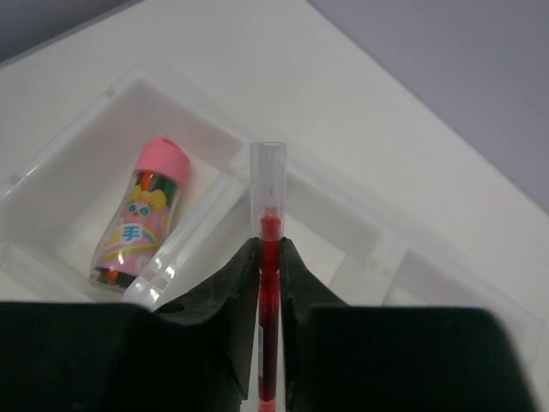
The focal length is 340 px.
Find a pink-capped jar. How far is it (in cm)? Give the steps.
Position in the image: (138, 229)
Endpoints: (111, 285), (177, 145)
Size in pixels = sqrt((177 - 111)**2 + (285 - 145)**2) = 155 px
Physical size ~ 12.1 cm
Depth = focal length * physical size / size in pixels = 340 * 12.1 / 155 = 26.5 cm
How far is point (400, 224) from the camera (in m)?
0.334
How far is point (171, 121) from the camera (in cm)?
28.0
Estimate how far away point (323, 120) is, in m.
0.365
